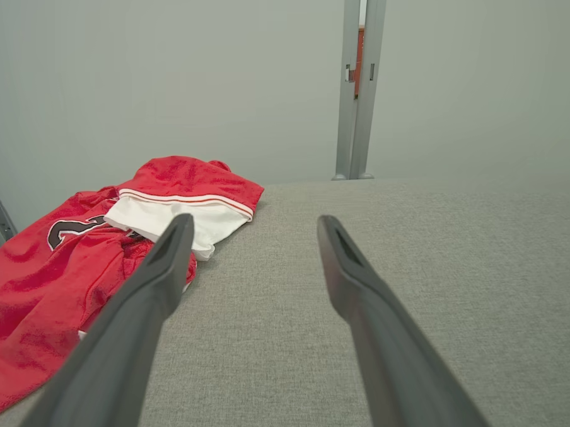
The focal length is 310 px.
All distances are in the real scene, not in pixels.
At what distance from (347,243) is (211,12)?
0.675 metres

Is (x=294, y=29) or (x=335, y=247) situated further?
(x=294, y=29)

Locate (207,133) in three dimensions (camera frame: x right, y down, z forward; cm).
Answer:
(-18.7, -19.4, 72.7)

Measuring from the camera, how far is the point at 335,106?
719 mm

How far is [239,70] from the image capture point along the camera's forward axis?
0.661 m

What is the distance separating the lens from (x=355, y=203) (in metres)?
0.421

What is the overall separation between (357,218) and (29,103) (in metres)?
0.788

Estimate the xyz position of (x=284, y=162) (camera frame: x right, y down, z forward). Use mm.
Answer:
(-2, -130, 779)

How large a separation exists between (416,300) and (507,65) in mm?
680

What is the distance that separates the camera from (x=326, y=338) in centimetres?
24.8

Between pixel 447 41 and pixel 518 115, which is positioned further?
pixel 518 115

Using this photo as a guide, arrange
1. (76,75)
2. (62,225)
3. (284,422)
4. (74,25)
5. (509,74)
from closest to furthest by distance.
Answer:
(284,422)
(62,225)
(74,25)
(76,75)
(509,74)

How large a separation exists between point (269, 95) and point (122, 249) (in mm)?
539

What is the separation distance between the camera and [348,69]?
26.85 inches

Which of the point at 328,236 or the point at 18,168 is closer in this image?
the point at 328,236

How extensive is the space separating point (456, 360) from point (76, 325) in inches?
10.96

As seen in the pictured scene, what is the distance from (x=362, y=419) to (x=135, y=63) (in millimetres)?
735

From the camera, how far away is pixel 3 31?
56.6cm

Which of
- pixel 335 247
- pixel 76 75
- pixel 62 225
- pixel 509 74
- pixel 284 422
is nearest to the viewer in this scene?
pixel 335 247

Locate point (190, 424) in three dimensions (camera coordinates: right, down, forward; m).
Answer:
(-0.063, 0.141, 0.197)

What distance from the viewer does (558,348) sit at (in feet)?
0.794

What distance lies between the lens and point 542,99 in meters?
0.739

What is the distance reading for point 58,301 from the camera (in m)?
0.215
